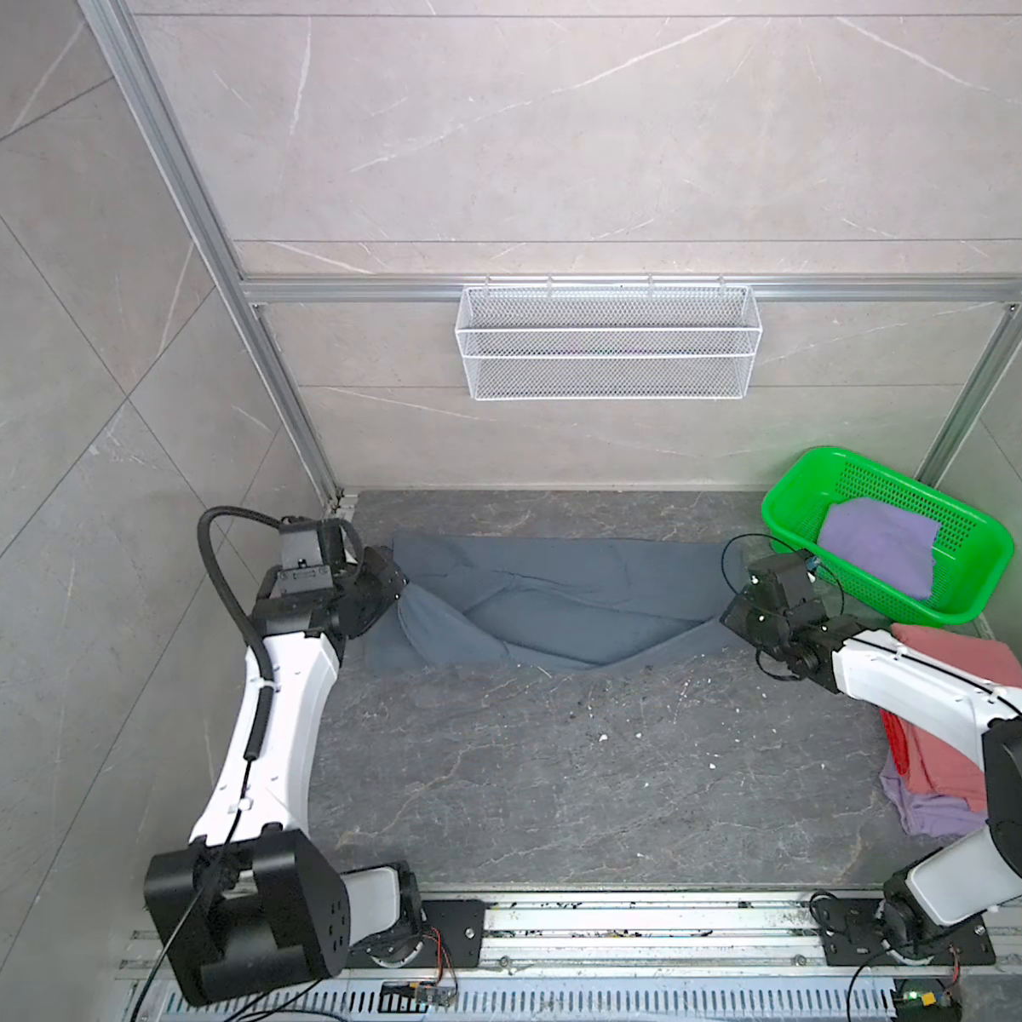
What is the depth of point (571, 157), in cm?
80.4
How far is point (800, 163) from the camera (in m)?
0.814
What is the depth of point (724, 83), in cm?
74.1
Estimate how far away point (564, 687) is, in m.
0.965
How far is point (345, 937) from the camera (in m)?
0.457
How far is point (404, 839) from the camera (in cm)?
82.4
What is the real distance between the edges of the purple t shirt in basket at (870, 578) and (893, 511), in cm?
15.3
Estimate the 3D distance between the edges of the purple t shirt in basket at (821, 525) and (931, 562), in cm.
19.2
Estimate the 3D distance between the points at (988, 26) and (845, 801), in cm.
96.6
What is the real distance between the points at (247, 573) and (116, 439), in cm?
32.5
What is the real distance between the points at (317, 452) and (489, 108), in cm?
67.8
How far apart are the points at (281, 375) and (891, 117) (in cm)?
96.5
